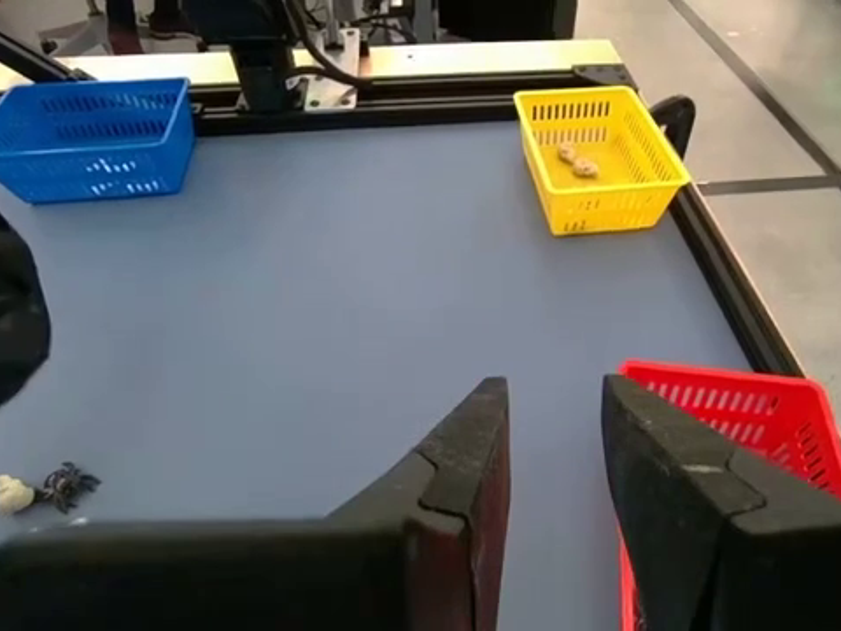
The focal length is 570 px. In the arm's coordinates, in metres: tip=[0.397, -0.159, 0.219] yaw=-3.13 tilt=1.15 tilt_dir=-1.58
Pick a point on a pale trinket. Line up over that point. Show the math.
Pale trinket: pixel (13, 495)
Going straight down, the gripper lands: below the image
Gap right in the image: about -0.265 m
Gap up in the image: about 0.085 m
Image right, in the arm's axes = (cos(yaw), sin(yaw)) = (cos(-3.13), sin(-3.13)) = (-1.000, -0.012)
Image up, in the arm's axes = (-sin(yaw), cos(yaw)) = (0.012, -1.000)
Move = gap right * image right + gap up * image up = -0.265 * (-1.000, -0.012) + 0.085 * (0.012, -1.000) = (0.266, -0.082) m
Target = tip + move = (0.397, -0.159) + (0.266, -0.082) = (0.663, -0.241) m
Length of the move = sqrt(0.266^2 + (-0.082)^2) = 0.278 m
Lined up before the move (within 0.02 m)? 0.278 >= 0.02, so no
